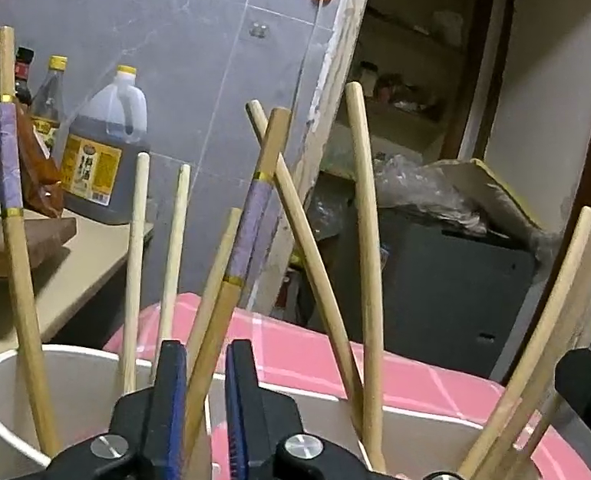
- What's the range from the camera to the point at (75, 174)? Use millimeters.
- 686mm
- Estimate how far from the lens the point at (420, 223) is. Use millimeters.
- 1275mm
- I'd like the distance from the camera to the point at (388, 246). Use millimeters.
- 1325mm
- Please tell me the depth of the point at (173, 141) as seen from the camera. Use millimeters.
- 779mm
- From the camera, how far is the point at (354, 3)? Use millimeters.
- 778mm
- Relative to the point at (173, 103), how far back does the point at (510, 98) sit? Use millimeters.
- 1018mm
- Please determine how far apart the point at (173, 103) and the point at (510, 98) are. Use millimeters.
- 1557mm
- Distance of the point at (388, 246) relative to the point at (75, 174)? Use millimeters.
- 894mm
